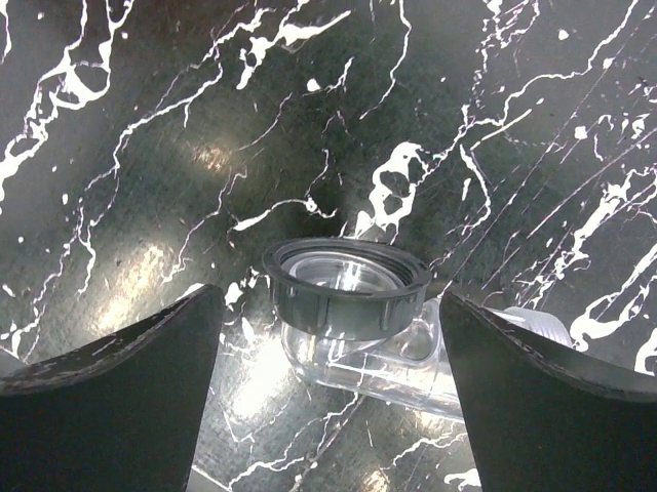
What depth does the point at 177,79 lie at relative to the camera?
0.629 ft

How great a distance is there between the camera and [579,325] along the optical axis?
20.9 centimetres

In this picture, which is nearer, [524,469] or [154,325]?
[524,469]

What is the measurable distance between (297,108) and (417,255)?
94 mm

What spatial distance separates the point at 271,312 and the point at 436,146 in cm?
11.7

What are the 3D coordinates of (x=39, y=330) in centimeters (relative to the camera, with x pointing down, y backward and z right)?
(4.0, -20.0, -14.7)

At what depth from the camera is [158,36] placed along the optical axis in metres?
0.190

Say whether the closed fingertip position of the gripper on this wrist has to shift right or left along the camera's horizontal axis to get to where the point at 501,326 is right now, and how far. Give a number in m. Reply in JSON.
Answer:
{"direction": "right", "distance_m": 0.049}

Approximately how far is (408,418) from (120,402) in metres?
0.158

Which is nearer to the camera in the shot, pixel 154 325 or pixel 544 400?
pixel 544 400

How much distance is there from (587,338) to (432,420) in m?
0.093

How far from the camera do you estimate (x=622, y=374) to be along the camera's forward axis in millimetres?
80

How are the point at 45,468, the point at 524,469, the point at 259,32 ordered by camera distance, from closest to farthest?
the point at 45,468, the point at 524,469, the point at 259,32

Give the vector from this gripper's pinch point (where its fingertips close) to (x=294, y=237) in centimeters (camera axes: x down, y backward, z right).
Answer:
(-2.6, -5.1, -1.7)

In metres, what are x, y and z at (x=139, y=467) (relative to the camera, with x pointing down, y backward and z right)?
(0.055, -0.101, -0.049)

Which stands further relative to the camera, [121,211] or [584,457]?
[121,211]

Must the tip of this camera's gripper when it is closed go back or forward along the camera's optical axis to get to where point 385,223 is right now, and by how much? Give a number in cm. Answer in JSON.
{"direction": "forward", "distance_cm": 5.2}

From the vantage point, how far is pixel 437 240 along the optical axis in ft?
0.665

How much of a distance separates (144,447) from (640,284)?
0.237 metres

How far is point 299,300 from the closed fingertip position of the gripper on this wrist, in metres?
0.012

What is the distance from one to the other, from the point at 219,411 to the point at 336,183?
13.1cm

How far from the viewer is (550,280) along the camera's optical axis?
0.207 m

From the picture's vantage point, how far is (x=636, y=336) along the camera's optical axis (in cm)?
21.1

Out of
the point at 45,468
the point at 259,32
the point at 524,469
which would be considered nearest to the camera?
the point at 45,468

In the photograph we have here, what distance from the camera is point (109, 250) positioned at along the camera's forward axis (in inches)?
7.77

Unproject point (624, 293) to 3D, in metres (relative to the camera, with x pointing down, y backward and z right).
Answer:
(0.023, -0.209, 0.153)

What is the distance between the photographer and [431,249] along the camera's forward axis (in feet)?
0.666
